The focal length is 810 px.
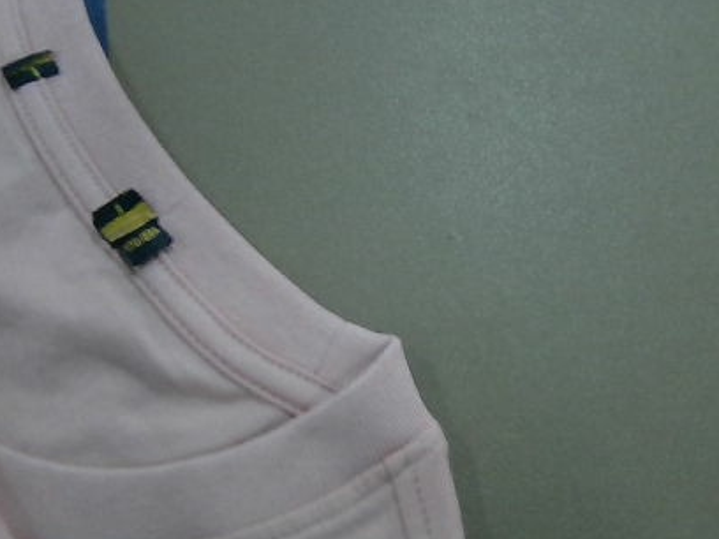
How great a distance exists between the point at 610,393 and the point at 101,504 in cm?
10.8

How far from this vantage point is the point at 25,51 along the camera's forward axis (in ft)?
0.654

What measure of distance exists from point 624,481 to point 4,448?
0.418 ft

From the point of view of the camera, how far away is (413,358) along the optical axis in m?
0.176

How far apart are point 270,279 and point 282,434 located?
34 millimetres

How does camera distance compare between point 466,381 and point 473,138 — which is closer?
point 466,381

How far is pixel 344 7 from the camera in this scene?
0.682 feet

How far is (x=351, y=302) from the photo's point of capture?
180 mm

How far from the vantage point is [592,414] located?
172 millimetres

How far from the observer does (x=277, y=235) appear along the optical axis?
186mm

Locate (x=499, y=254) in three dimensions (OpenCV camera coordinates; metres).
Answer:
(0.032, -0.003, 0.185)

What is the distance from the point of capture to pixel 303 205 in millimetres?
189

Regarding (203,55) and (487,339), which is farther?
(203,55)

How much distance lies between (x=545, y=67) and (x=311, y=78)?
58 millimetres

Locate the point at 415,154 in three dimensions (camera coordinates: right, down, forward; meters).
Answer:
(0.013, -0.027, 0.194)

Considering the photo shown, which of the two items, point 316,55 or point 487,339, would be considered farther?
point 316,55

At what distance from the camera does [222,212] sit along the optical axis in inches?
7.39

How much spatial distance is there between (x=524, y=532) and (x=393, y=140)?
0.093 m

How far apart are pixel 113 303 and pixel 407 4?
0.344ft

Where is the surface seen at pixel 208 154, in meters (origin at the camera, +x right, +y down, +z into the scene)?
(-0.036, -0.027, 0.193)

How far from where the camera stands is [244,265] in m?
0.181
